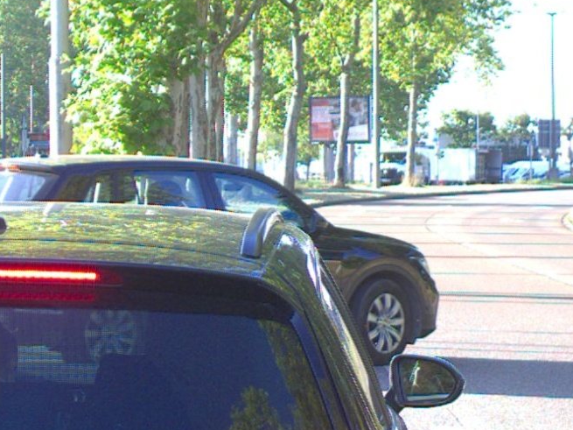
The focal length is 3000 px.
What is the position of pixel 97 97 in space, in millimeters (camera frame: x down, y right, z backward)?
(-1583, -2567, -40676)

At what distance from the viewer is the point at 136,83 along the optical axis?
40887 mm

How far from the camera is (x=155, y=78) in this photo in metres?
40.7

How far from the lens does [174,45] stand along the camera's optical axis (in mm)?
40592

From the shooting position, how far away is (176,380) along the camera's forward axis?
4940 millimetres

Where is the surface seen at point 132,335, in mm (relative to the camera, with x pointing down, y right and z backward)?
(196, -251, -4899)

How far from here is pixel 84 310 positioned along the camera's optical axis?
16.7 feet

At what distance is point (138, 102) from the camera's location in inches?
1614

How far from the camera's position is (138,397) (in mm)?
4871

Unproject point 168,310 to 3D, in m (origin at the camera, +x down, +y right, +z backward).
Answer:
(0.16, -0.20, -4.99)

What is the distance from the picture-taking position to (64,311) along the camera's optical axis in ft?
16.8

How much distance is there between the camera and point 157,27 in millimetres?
40892

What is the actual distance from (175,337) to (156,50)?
35.6 m

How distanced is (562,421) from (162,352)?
13.9m
